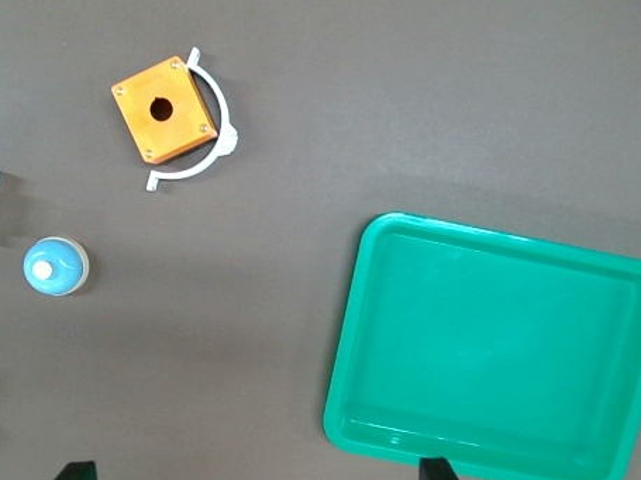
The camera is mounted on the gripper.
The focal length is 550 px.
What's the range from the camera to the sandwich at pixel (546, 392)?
Not in the image
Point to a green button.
Not in frame
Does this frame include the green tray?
Yes
